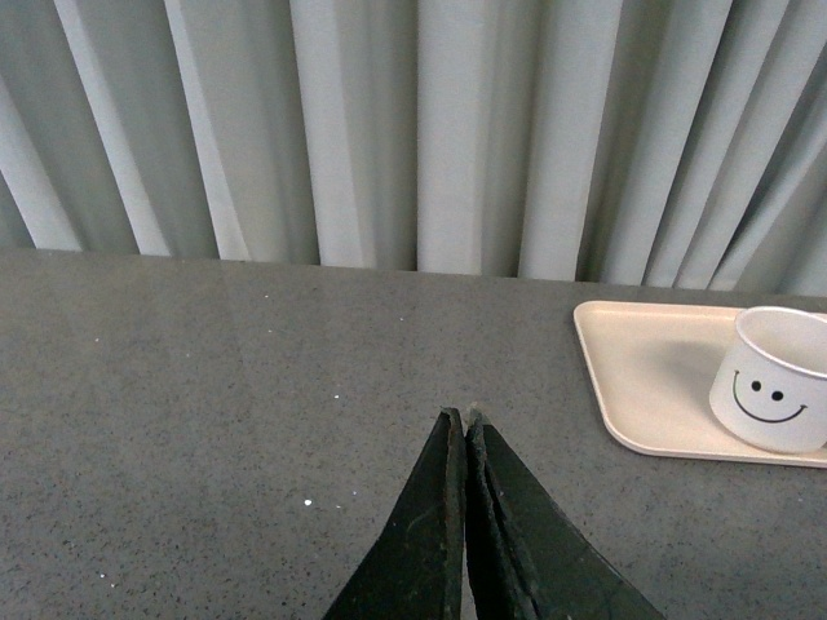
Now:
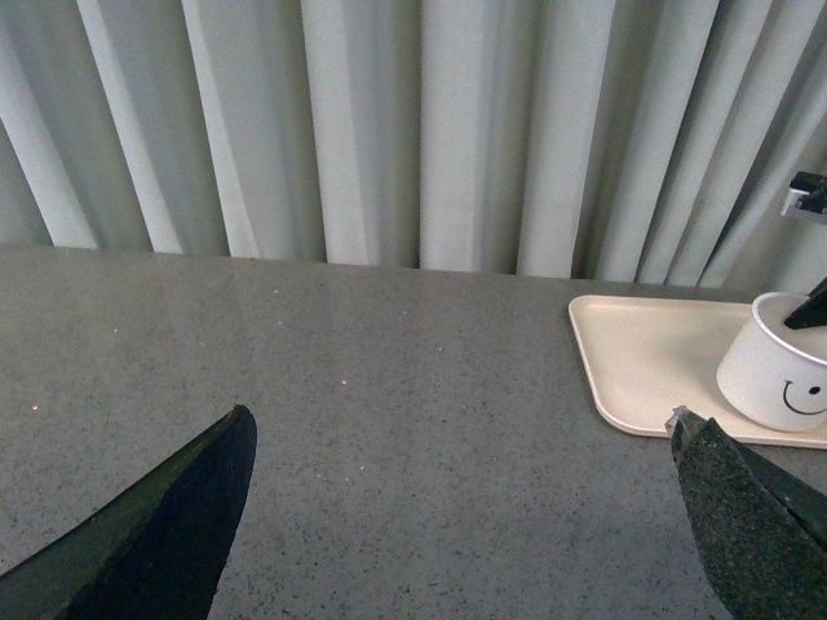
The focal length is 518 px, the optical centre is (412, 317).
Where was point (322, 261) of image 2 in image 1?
[315, 263]
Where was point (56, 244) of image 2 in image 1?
[38, 247]
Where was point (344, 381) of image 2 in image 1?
[336, 396]
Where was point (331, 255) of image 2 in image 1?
[324, 256]
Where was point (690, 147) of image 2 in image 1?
[703, 144]
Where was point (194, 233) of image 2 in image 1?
[182, 234]
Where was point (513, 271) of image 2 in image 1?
[515, 274]
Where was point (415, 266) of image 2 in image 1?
[412, 269]
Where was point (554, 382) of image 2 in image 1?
[559, 396]
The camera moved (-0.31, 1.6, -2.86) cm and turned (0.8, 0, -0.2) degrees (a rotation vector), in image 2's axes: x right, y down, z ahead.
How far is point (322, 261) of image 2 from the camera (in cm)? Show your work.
In image 1: (315, 263)
Lens distortion: small
With the camera's turn undone = (315, 263) rotated by (-0.8, 0, 0.2) degrees = (315, 270)
Shift in y = 270 - 261 = 9 px, too small to triangulate
Estimated depth ~ 73.6 cm
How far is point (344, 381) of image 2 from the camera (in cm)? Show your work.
In image 1: (336, 396)
Lens distortion: small
With the camera's turn undone = (336, 396) rotated by (-0.8, 0, 0.2) degrees = (336, 403)
Shift in y = 403 - 381 = 22 px
Pixels from centre = 403 - 317 = 86 px
Depth = (focal length * move down - pixels from centre * move ahead) / shift = (518 * 1.6 - 86 * (-2.86)) / 22 = (828.8 - (-245.96)) / 22 = 1074.76 / 22 = 48.9 cm
